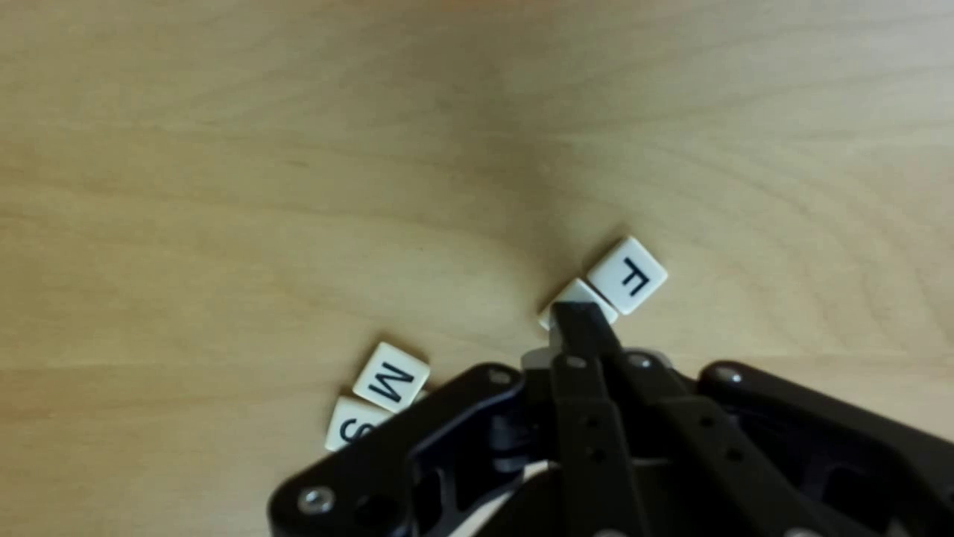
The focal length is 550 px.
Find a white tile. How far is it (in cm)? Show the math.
Pixel: (627, 277)
Edge pixels: (606, 297), (650, 254)
Size in the image = √((650 − 606)² + (297 − 254)²) = 62 px
Physical size ≈ 1.8 cm
Depth = focal length × physical size ÷ size in the image = 550 × 1.8 ÷ 62 = 16.0 cm
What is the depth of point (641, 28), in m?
0.149
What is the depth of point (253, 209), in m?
0.155
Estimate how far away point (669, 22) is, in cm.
14.9
